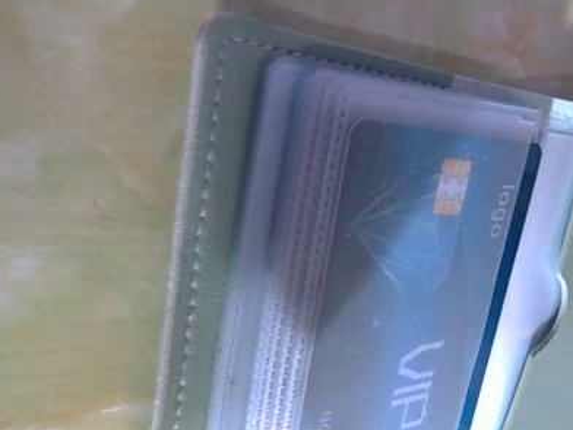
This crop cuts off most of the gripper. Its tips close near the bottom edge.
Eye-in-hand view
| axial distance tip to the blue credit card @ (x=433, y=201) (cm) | 2.8 |
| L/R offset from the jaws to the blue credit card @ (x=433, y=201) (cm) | right 2.4 |
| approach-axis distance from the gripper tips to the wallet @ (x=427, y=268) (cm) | 2.6 |
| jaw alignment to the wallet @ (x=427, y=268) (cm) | right 2.4, then up 1.5 |
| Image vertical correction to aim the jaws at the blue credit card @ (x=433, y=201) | up |
